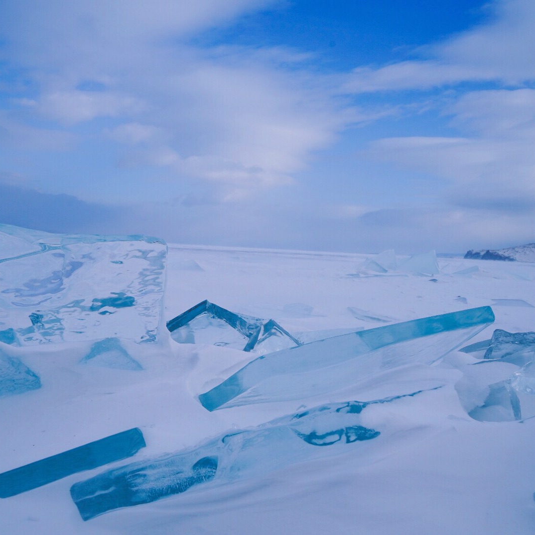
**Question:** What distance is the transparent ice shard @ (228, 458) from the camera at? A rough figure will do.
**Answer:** ~0.99 m

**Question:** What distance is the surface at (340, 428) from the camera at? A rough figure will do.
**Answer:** ~1.06 m

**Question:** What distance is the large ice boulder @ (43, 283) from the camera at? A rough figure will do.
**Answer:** ~1.65 m

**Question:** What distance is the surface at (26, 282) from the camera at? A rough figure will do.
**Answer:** ~1.64 m

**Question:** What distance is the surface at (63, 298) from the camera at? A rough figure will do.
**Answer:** ~1.63 m

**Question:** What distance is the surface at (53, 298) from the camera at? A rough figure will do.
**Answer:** ~1.63 m

